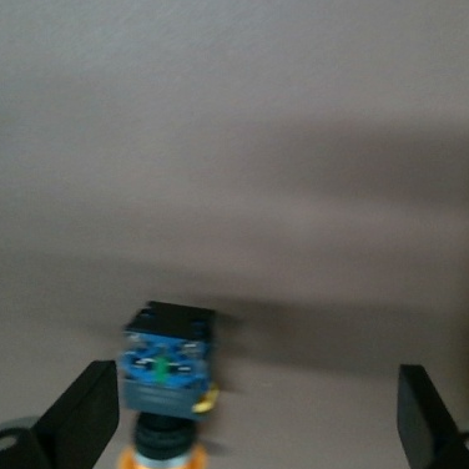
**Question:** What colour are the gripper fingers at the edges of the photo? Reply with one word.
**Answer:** Black

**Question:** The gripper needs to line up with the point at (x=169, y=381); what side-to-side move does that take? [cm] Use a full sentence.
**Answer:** The off-center distance of the point at (x=169, y=381) from the gripper centerline is 4.1 cm left.

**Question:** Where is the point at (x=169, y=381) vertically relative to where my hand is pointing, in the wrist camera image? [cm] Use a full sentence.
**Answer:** The up/down move of the end effector in its own frame that lines it up with the point at (x=169, y=381) is 1.9 cm down.

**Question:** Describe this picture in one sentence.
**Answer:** A blurry view past two dark gripper fingers shows a small boxy device with a blue side and a black top, above a black and orange part, against a plain greyish surface.

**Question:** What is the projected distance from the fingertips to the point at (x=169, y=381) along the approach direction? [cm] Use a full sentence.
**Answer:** Depth-wise, along the approach, the point at (x=169, y=381) lies in front of the fingers by 3.4 cm.

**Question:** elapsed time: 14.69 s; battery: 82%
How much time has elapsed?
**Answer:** 14.69 s

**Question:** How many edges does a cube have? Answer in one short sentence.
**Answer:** A cube has twelve edges.

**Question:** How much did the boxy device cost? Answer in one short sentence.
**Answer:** I can't tell its price from a photo.

